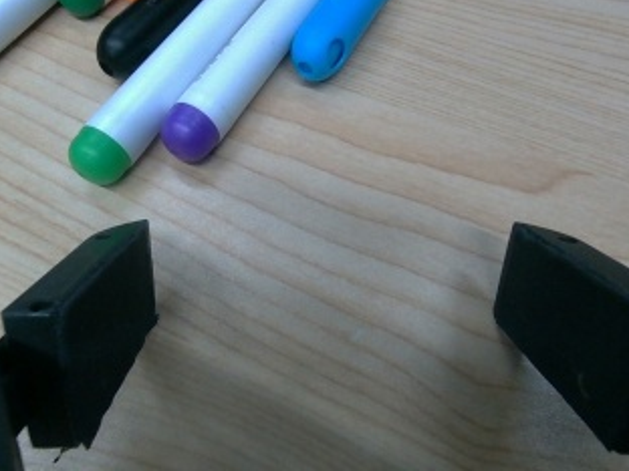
Toward the green-capped marker at (99, 158), the light-blue marker at (339, 19) must move in the image in this vertical direction: down.
Carrying the green-capped marker at (99, 158) to the light-blue marker at (339, 19) means a horizontal move to the right in the frame.
The horizontal direction the light-blue marker at (339, 19) must move in the image to reach the purple cap at (188, 131) is left.
The purple cap at (188, 131) is the target; the vertical direction the light-blue marker at (339, 19) needs to travel in the image is down.
